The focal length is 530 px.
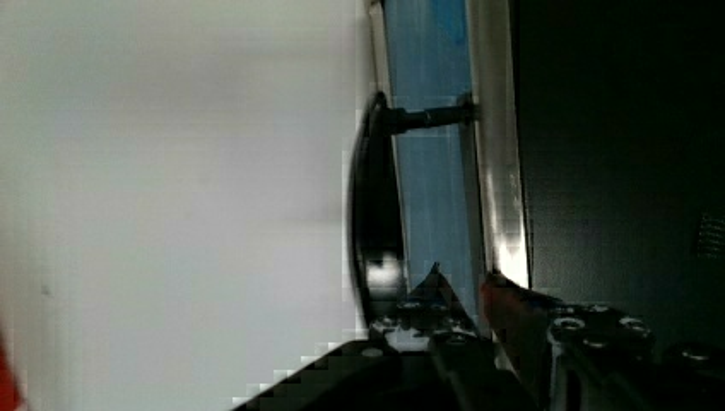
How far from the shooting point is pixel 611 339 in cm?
11.6

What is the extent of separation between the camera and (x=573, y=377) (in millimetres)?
113

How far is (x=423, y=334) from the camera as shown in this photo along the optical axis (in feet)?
0.40

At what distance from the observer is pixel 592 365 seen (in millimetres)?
106

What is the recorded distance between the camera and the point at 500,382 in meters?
0.09

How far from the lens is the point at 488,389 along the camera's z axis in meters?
0.09

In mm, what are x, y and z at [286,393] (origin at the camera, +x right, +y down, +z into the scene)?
(-16, 33, 92)

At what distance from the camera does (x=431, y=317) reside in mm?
131

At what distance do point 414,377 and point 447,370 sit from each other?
0.043 ft

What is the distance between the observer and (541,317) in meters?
0.13

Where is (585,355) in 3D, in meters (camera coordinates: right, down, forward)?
(0.043, 0.032, 0.110)

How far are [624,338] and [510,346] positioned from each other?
0.130 feet

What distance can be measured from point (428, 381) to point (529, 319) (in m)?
0.04

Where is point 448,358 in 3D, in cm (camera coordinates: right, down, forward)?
(1.4, 3.1, 10.4)

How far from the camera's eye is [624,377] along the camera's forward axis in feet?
0.30
